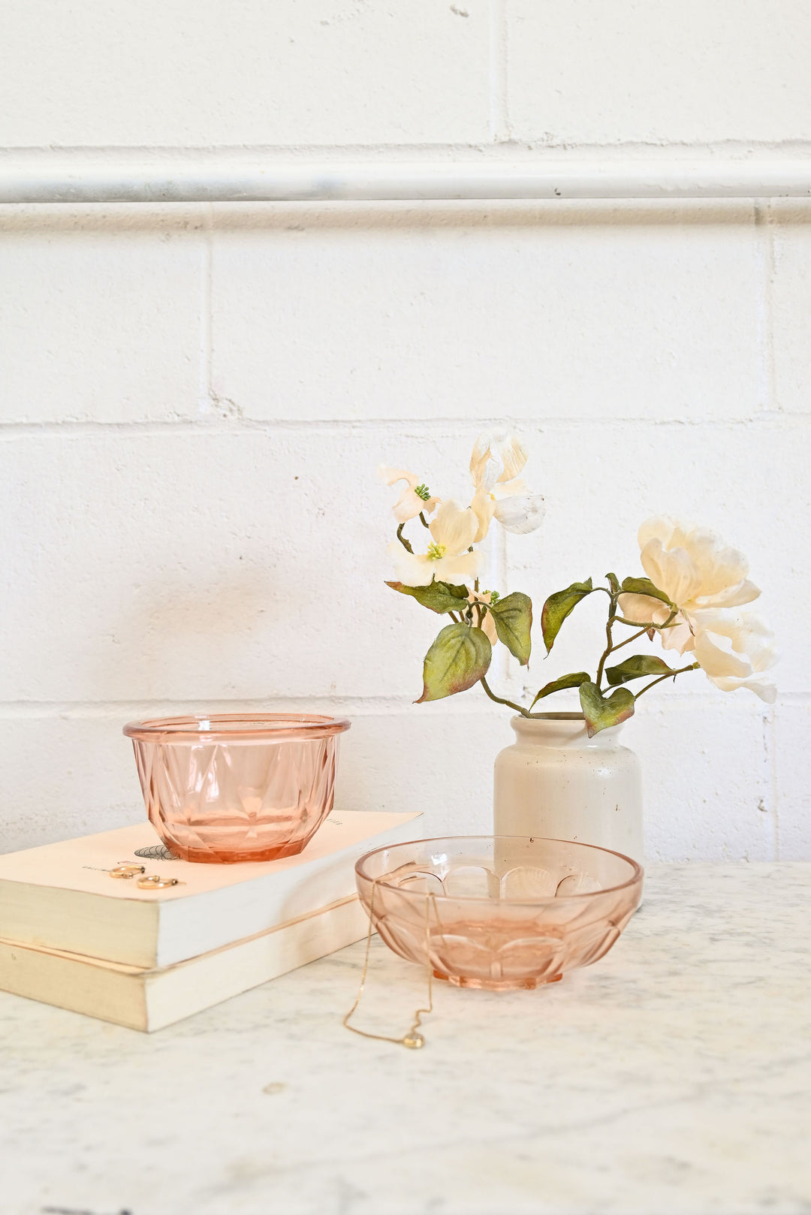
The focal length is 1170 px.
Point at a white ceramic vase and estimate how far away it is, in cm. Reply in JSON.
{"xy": [569, 785], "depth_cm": 77.7}
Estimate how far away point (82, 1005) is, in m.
0.632
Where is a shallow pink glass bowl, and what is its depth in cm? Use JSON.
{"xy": [498, 906], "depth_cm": 61.6}
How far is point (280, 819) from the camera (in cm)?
73.3
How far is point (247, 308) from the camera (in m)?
1.014
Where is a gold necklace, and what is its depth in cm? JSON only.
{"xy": [412, 1033], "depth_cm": 59.3}
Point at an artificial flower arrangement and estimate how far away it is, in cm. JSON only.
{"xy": [636, 603], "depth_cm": 80.1}
